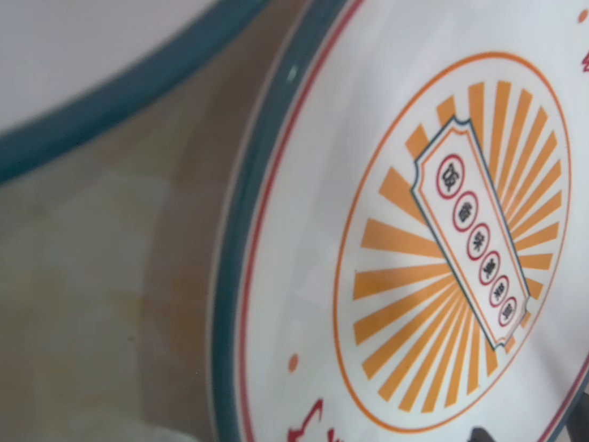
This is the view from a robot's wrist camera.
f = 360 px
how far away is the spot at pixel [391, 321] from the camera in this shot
About 4.1 in.
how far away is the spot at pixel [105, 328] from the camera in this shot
About 2.9 in.
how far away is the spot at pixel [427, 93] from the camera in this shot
About 3.5 in.
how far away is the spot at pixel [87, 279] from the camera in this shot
About 2.8 in.
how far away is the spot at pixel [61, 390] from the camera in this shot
About 2.9 in.
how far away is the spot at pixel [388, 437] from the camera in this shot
About 4.4 in.
